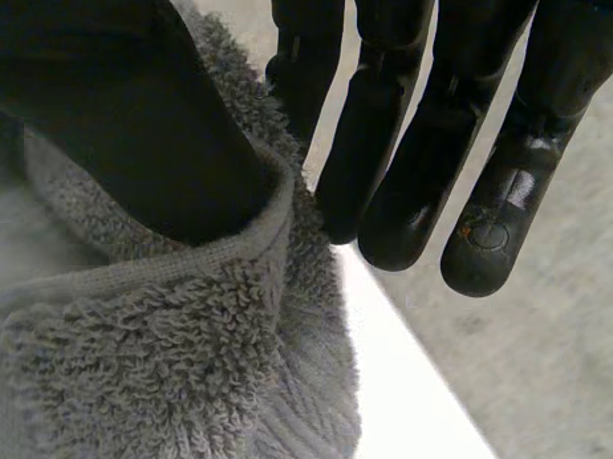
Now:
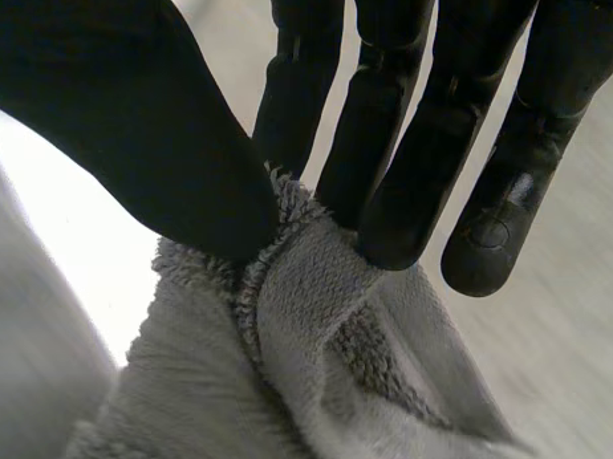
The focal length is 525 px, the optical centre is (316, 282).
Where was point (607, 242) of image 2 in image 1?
[567, 210]
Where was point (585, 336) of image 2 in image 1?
[539, 292]
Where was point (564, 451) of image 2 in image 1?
[509, 392]
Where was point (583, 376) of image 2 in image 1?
[533, 327]
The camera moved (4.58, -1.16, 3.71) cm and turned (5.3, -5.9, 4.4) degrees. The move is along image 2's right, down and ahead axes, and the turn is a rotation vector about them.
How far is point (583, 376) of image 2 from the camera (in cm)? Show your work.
Same point in image 1: (533, 327)
Lens distortion: small
Without the rotation = (533, 327) rotated by (-5.3, 5.9, -4.4) degrees = (607, 360)
Shift in x = 607 - 583 = 24 px
Pixels from centre = 607 - 316 = 291 px
Depth = (focal length × move right - pixels from centre × move ahead) / shift = (525 × 4.58 - 291 × 3.71) / 24 = (2404.5 - 1079.61) / 24 = 1324.89 / 24 = 55.2 cm
